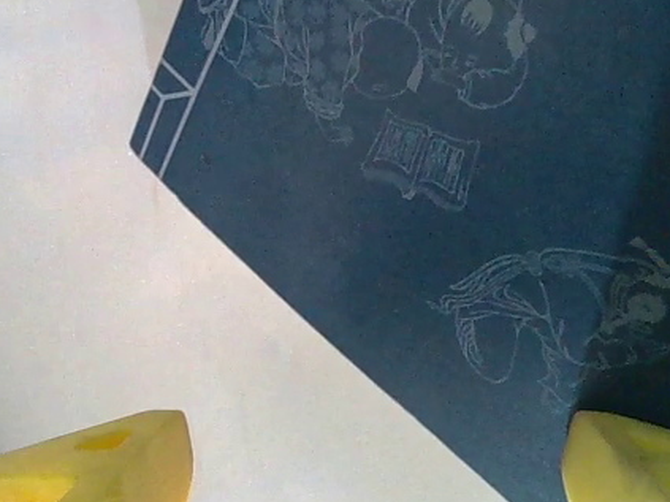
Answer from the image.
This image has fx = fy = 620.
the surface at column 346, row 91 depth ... 9.6 cm
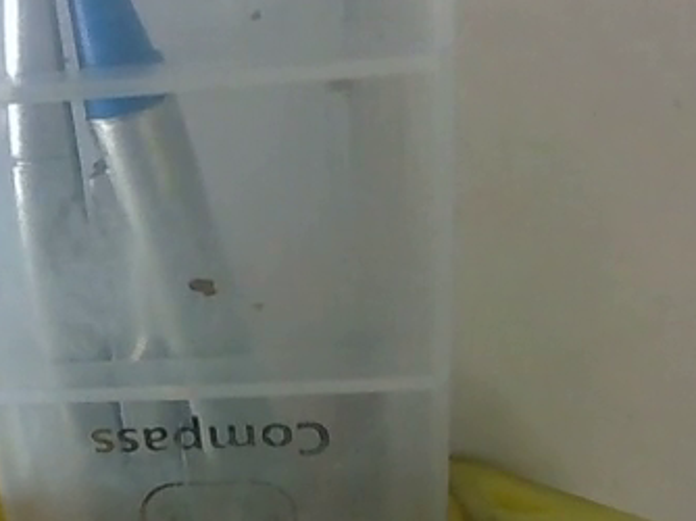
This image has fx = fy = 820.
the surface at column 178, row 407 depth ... 7.4 cm
